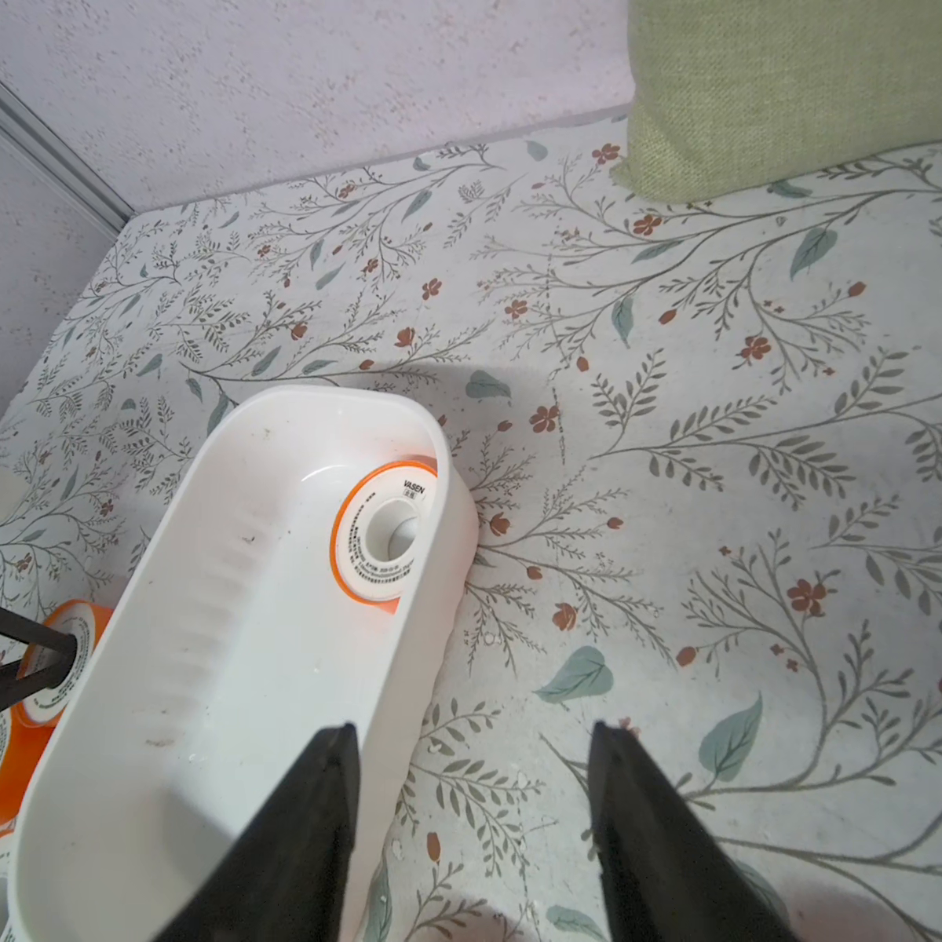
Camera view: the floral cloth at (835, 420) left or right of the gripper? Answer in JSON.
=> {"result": "right"}
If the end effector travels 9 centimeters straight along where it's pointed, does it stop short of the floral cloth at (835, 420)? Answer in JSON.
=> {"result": true}
